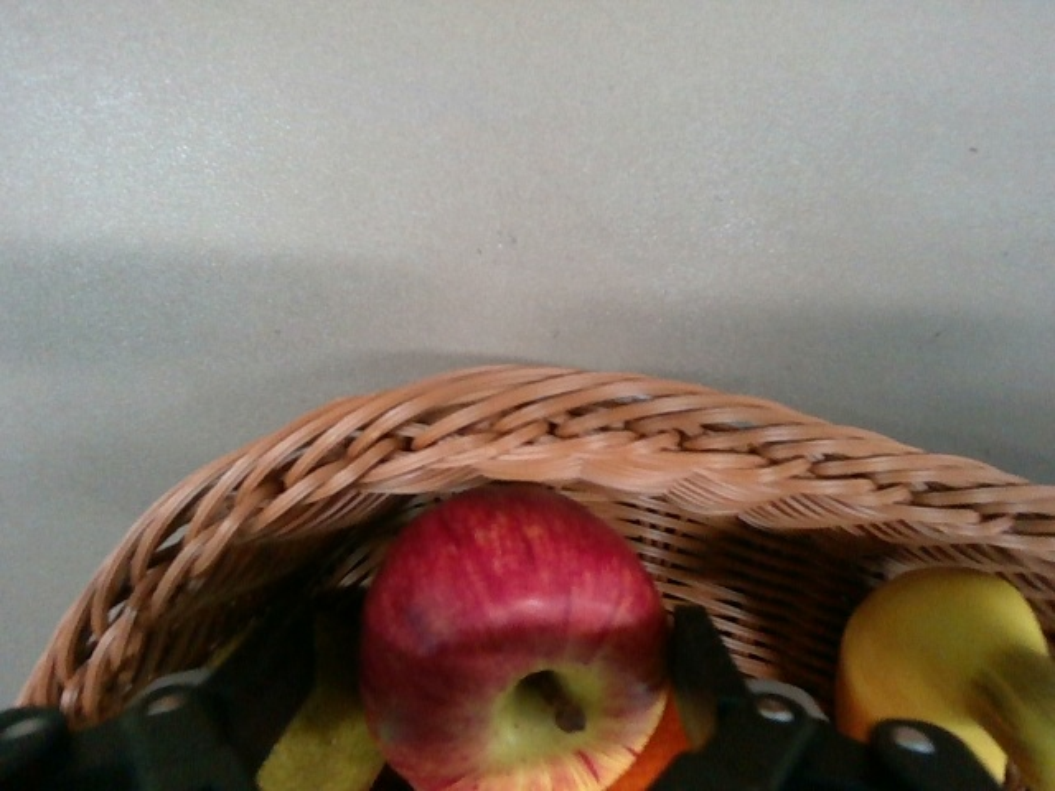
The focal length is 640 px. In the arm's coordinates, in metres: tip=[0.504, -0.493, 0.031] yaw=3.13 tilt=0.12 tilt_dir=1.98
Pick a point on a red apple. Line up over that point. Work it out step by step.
Red apple: pixel (513, 645)
Where the gripper would land: (492, 643)
Gap right in the picture ~ 0.006 m
Gap up in the picture ~ 0.023 m
Picture right, in the arm's axes = (cos(yaw), sin(yaw)) = (cos(3.13), sin(3.13)) = (-1.000, 0.012)
Picture up, in the arm's axes = (-sin(yaw), cos(yaw)) = (-0.012, -1.000)
Move = gap right * picture right + gap up * picture up = 0.006 * (-1.000, 0.012) + 0.023 * (-0.012, -1.000) = (-0.006, -0.023) m
Goal = tip + move = (0.504, -0.493) + (-0.006, -0.023) = (0.498, -0.516) m
Distance to move = sqrt((-0.006)**2 + (-0.023)**2) = 0.024 m
Lined up to begin with (within 0.02 m)? 0.024 >= 0.02, so no
